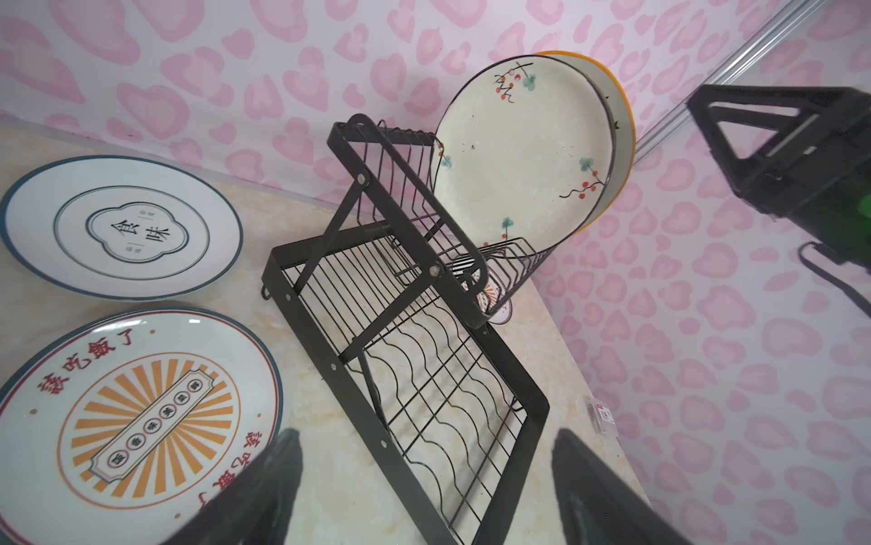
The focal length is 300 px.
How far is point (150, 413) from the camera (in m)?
0.277
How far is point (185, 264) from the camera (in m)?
0.369
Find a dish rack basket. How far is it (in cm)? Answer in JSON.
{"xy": [376, 290], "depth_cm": 51.4}
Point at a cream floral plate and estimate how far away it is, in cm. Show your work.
Pixel: (524, 157)
Edge pixels: (441, 145), (613, 159)
Span in pixels = √((613 − 441)² + (159 − 145)²) = 173 px
Real span ≈ 19.0 cm
Distance = focal length × real span / span in pixels = 300 × 19.0 / 173 = 32.9 cm
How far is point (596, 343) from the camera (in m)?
0.810
